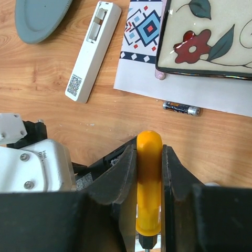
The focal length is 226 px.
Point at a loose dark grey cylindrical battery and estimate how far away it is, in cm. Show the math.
Pixel: (181, 108)
Opposite edges: (163, 104), (200, 112)
Apparent size = √((200 - 163)² + (112 - 104)²) = 38 px
Physical size ≈ 4.3 cm
Distance = focal length × physical size / apparent size = 226 × 4.3 / 38 = 25.6 cm
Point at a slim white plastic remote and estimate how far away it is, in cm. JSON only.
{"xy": [90, 47], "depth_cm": 32.3}
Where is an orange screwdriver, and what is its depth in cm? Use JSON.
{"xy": [149, 183], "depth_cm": 13.5}
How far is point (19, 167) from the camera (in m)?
0.158
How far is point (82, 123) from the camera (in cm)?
34.7
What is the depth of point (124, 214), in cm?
7.1
